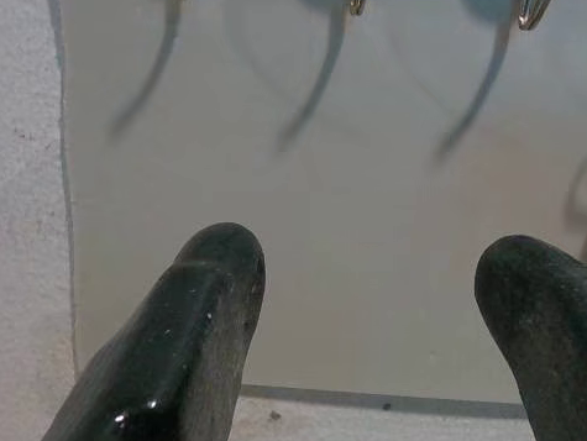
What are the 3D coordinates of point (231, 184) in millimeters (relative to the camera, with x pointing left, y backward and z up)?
(25, -208, 15)

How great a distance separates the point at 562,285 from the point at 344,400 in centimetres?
18.1

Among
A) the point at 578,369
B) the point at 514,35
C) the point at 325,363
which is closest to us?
the point at 578,369

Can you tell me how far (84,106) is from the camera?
206mm

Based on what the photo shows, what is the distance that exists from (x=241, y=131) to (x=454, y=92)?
3.35 inches

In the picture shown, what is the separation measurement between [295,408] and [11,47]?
19.6 centimetres

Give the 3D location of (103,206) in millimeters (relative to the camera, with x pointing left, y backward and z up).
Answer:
(79, -217, 6)

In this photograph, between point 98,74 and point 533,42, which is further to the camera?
point 98,74

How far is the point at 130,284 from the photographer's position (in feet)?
0.744

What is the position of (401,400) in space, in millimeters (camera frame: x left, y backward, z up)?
(-51, -236, -86)

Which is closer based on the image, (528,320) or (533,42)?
(528,320)

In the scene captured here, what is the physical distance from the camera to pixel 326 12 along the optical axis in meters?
0.187

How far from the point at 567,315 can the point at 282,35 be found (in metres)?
0.155

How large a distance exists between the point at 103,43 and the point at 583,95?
0.188m

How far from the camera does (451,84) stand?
0.189m

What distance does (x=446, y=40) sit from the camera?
185 millimetres

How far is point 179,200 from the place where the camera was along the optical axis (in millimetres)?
212

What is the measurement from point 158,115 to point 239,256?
0.131m

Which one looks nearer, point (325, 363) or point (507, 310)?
point (507, 310)

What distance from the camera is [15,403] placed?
0.251 metres

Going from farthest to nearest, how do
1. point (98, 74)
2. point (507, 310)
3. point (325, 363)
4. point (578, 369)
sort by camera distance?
point (325, 363) → point (98, 74) → point (507, 310) → point (578, 369)

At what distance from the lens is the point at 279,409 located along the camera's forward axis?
0.790 ft

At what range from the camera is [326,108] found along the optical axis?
196 millimetres
